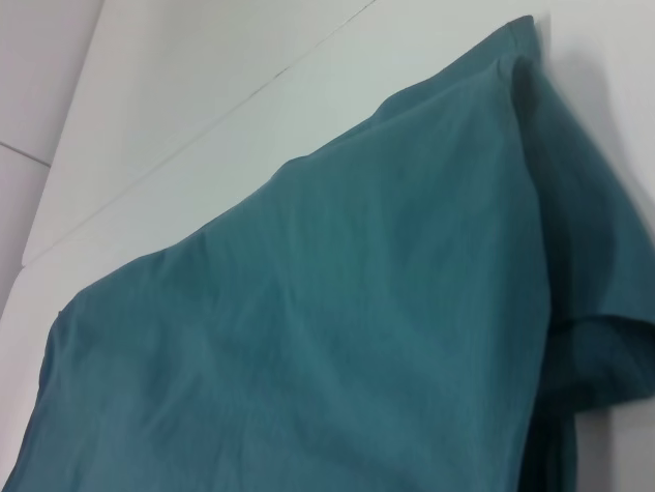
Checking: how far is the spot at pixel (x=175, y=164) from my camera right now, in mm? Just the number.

585

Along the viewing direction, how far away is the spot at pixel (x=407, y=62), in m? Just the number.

0.366

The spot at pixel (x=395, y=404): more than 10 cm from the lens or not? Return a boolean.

True

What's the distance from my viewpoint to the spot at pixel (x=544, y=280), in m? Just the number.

0.227

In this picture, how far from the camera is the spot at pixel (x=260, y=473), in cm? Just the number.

30.5

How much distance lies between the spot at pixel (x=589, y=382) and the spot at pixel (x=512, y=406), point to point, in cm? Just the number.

2.7

